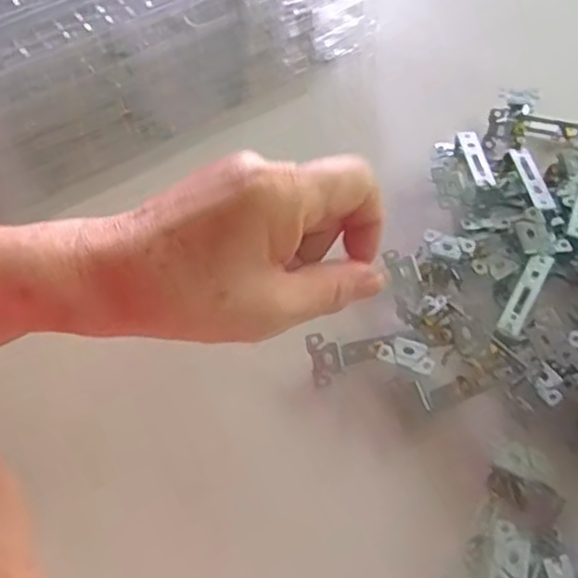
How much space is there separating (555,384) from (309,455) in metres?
0.15

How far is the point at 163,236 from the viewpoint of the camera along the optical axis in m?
0.26

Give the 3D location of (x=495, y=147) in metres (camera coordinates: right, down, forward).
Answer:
(0.161, -0.111, 0.506)

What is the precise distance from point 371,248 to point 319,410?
0.13 m

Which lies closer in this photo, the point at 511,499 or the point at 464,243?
the point at 511,499

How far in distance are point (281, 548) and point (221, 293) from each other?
17.3cm

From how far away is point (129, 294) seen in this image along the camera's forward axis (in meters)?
0.26

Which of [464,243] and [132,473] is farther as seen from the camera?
[464,243]

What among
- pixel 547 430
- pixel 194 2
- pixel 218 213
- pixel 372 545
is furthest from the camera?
pixel 194 2

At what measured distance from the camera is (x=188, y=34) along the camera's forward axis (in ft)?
1.51

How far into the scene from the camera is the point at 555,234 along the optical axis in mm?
441

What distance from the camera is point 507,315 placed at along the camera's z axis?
0.41m

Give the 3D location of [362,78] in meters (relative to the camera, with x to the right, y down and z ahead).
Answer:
(0.064, -0.184, 0.567)

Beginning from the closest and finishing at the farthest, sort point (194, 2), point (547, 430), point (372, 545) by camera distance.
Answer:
point (372, 545), point (547, 430), point (194, 2)

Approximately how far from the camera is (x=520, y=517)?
0.36m

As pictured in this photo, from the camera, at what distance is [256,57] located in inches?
21.17

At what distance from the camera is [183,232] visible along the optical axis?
0.853 feet

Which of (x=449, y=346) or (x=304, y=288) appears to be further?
(x=449, y=346)

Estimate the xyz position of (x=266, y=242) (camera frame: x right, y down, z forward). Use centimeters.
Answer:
(-0.9, -1.9, 26.3)

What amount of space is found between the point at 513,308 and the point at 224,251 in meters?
0.23

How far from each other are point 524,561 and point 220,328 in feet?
0.65

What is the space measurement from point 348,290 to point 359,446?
0.13m

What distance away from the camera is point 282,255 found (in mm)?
275
